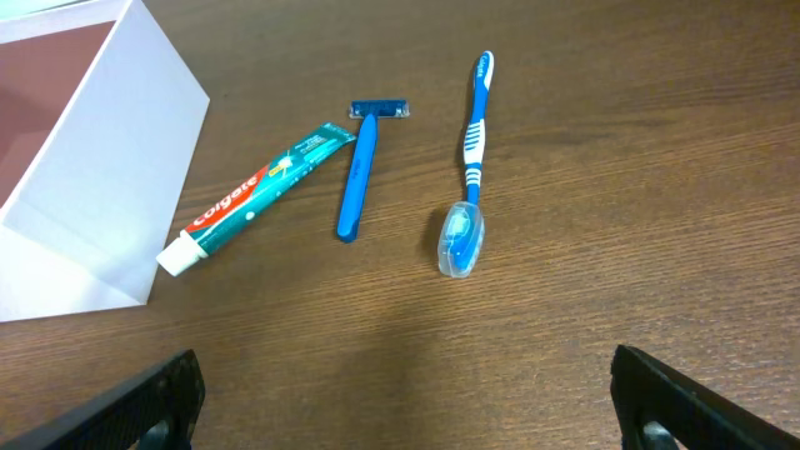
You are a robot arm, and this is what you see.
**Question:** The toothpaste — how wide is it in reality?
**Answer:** 0.022 m

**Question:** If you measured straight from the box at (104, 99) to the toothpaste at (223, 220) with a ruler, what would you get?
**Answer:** 0.094 m

